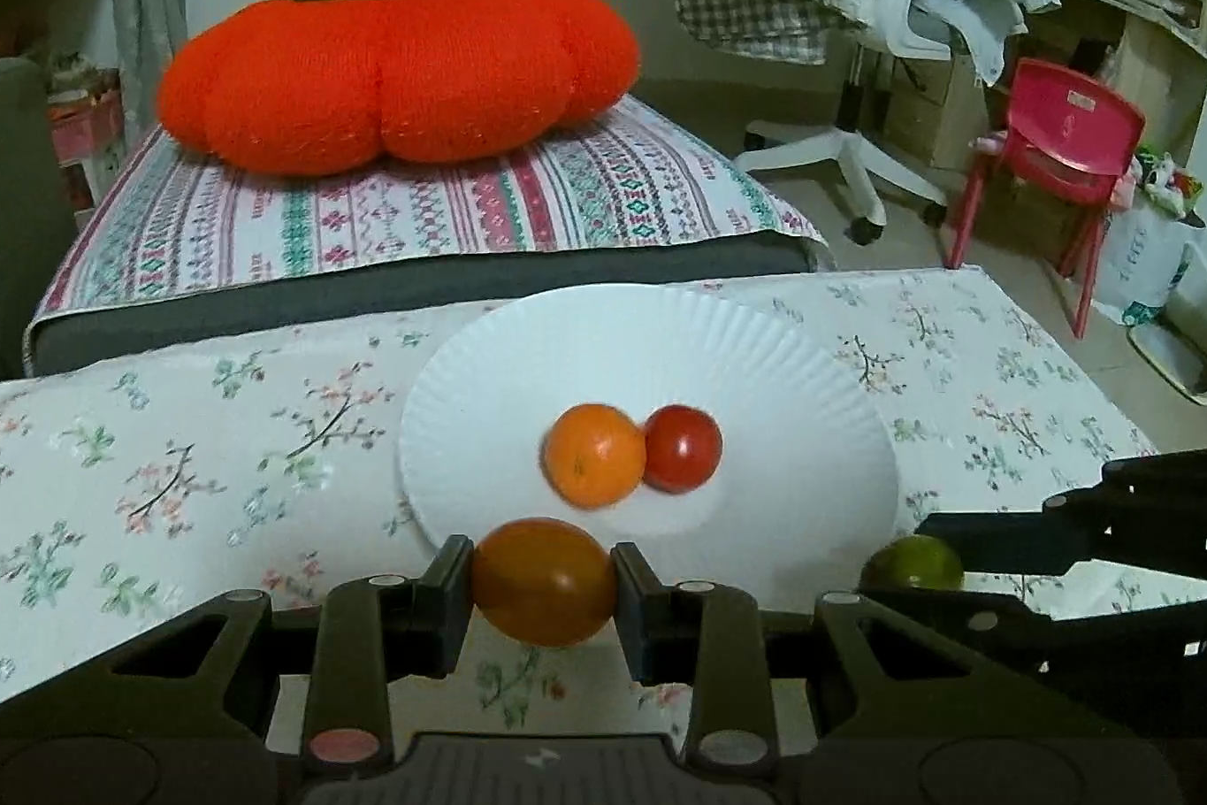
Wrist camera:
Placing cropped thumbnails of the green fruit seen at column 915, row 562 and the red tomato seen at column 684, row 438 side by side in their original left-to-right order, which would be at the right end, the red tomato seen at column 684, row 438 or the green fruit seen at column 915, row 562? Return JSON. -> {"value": "the green fruit"}
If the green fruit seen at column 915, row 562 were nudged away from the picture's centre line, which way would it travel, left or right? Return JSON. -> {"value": "right"}
